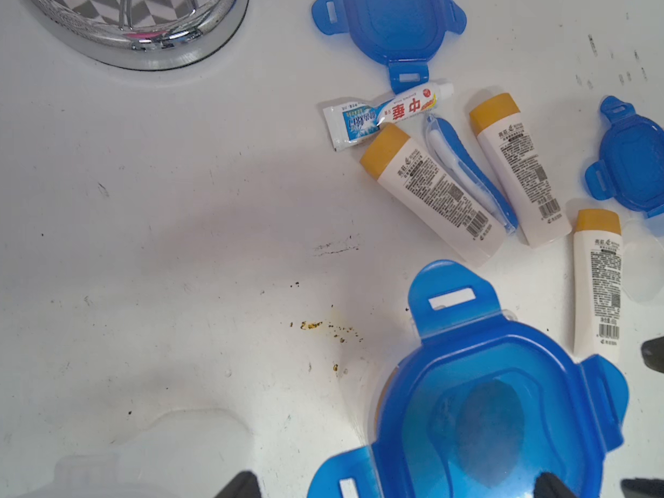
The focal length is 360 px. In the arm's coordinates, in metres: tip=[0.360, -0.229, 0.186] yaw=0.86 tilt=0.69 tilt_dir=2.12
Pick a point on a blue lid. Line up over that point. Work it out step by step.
Blue lid: pixel (389, 8)
Going straight down, the gripper lands at: (360, 453)
Offset right in the picture ≈ 0.044 m
Offset up in the picture ≈ 0.286 m
Picture right, in the arm's axes = (cos(yaw), sin(yaw)) = (cos(0.86), sin(0.86)) = (0.652, 0.758)
Picture up, in the arm's axes = (-sin(yaw), cos(yaw)) = (-0.758, 0.652)
Move = offset right × picture right + offset up × picture up = 0.044 × (0.652, 0.758) + 0.286 × (-0.758, 0.652) = (-0.188, 0.220) m
New position = tip + move = (0.360, -0.229) + (-0.188, 0.220) = (0.172, -0.009) m
Distance to move = √((-0.188)² + 0.220²) = 0.289 m
Already lined up (within 0.02 m)? 0.289 ≥ 0.02, so no
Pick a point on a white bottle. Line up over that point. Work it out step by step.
White bottle: pixel (504, 138)
Going straight down, the gripper lands at: (360, 453)
Offset right in the picture ≈ 0.138 m
Offset up in the picture ≈ 0.188 m
Picture right, in the arm's axes = (cos(yaw), sin(yaw)) = (cos(0.86), sin(0.86)) = (0.652, 0.758)
Picture up, in the arm's axes = (-sin(yaw), cos(yaw)) = (-0.758, 0.652)
Move = offset right × picture right + offset up × picture up = 0.138 × (0.652, 0.758) + 0.188 × (-0.758, 0.652) = (-0.053, 0.227) m
New position = tip + move = (0.360, -0.229) + (-0.053, 0.227) = (0.307, -0.002) m
Distance to move = √((-0.053)² + 0.227²) = 0.233 m
Already lined up (within 0.02 m)? 0.233 ≥ 0.02, so no
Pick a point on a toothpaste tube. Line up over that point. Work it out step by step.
Toothpaste tube: pixel (357, 120)
Going straight down, the gripper lands at: (360, 453)
Offset right in the picture ≈ 0.020 m
Offset up in the picture ≈ 0.191 m
Picture right, in the arm's axes = (cos(yaw), sin(yaw)) = (cos(0.86), sin(0.86)) = (0.652, 0.758)
Picture up, in the arm's axes = (-sin(yaw), cos(yaw)) = (-0.758, 0.652)
Move = offset right × picture right + offset up × picture up = 0.020 × (0.652, 0.758) + 0.191 × (-0.758, 0.652) = (-0.132, 0.140) m
New position = tip + move = (0.360, -0.229) + (-0.132, 0.140) = (0.228, -0.089) m
Distance to move = √((-0.132)² + 0.140²) = 0.192 m
Already lined up (within 0.02 m)? 0.192 ≥ 0.02, so no
